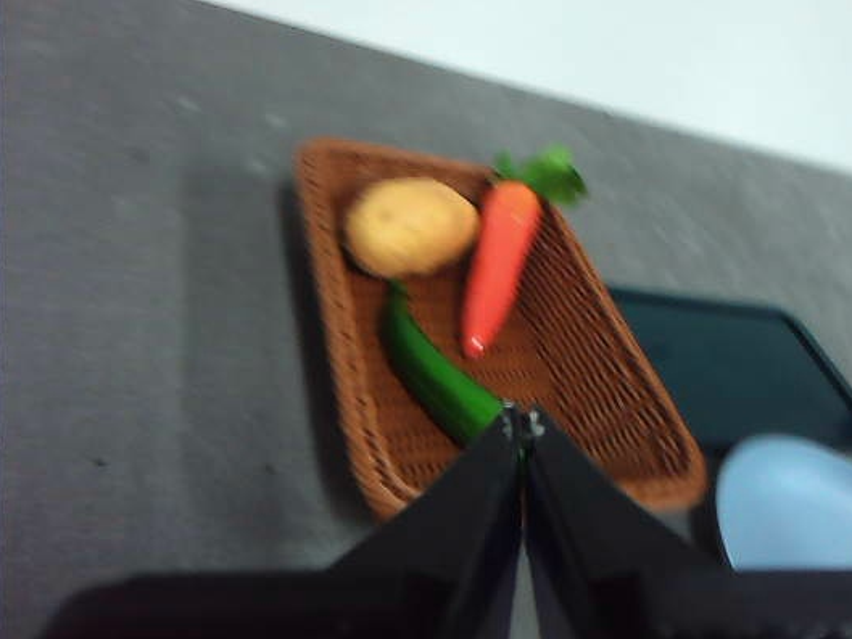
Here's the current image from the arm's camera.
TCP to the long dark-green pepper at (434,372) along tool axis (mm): 245
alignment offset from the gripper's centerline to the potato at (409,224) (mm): 70 to the left, then 54 down
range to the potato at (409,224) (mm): 456
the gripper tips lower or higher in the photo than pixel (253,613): higher
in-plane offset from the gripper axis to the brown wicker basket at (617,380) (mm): 58 to the right, then 139 down
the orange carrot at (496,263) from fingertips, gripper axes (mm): 17 to the left, then 83 down, then 336 forward
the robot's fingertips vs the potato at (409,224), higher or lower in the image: lower
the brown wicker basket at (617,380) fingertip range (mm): 317
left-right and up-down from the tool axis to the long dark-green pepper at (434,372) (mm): 49 to the left, then 116 down
